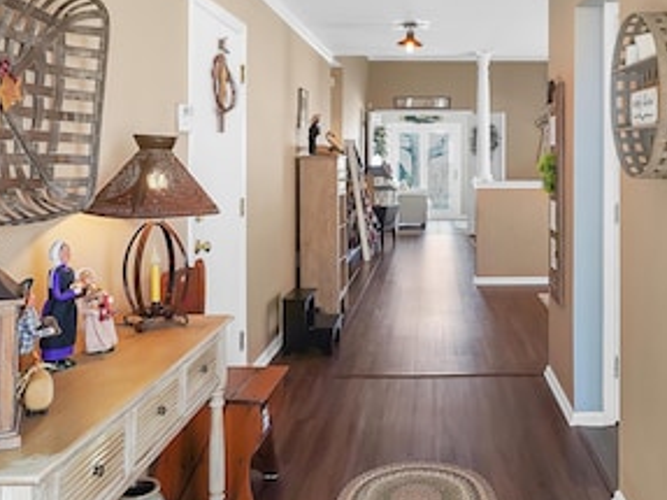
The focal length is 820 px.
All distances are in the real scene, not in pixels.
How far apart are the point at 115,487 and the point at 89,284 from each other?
739 mm

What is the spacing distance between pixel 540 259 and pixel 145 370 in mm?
7147

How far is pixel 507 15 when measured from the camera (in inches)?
257

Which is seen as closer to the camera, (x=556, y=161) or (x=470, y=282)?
(x=556, y=161)

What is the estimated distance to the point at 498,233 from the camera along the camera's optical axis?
8.85 m

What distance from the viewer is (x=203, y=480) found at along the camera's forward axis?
10.9 feet

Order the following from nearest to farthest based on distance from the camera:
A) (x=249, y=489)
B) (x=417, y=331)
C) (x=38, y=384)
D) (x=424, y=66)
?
(x=38, y=384) < (x=249, y=489) < (x=417, y=331) < (x=424, y=66)

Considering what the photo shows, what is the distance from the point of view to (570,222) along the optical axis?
420cm

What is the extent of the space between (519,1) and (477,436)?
340 cm

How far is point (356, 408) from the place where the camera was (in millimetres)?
4574

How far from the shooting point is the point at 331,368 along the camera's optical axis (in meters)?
5.48

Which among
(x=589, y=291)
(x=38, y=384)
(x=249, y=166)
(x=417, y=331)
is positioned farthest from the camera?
(x=417, y=331)

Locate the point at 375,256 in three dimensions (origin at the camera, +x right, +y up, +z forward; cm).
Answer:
(60, -10, 1125)

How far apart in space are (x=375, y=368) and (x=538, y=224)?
159 inches

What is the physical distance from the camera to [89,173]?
2540 mm

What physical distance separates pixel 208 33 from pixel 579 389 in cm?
266

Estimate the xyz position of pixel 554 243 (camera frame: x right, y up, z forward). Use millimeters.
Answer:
(1286, 42, 4636)

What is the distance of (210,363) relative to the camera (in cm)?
278

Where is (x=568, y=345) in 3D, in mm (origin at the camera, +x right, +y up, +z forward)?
(1278, -519, 4312)

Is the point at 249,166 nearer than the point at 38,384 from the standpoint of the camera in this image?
No

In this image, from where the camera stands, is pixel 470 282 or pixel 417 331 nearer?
pixel 417 331

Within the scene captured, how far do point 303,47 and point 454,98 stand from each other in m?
5.49

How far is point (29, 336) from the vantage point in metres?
2.02
